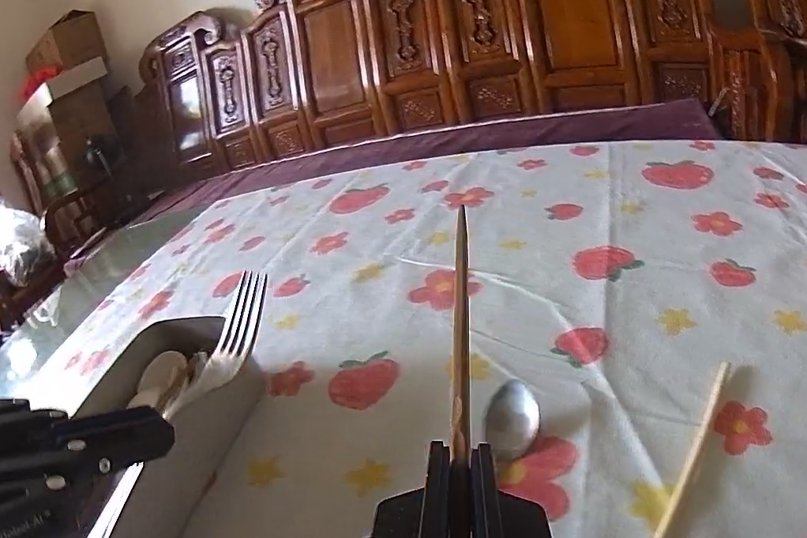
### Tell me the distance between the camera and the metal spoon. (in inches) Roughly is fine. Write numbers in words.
ten inches

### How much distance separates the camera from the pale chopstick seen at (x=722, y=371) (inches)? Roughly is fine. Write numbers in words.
ten inches

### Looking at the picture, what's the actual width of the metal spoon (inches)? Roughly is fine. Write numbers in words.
one inch

